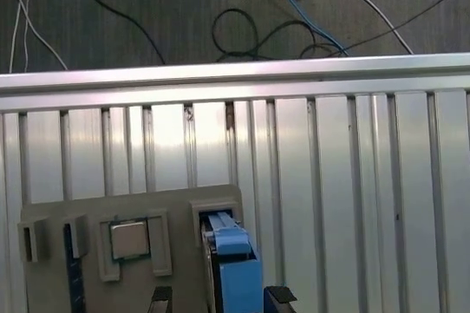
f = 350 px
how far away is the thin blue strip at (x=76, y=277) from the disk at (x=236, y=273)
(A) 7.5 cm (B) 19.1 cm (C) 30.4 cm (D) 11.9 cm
(B) 19.1 cm
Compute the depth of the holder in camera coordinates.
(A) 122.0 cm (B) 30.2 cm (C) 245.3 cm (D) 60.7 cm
(B) 30.2 cm
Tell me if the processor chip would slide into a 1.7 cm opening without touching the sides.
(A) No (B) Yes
(A) No
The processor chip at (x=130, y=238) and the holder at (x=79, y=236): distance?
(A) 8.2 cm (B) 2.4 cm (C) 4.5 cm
(C) 4.5 cm
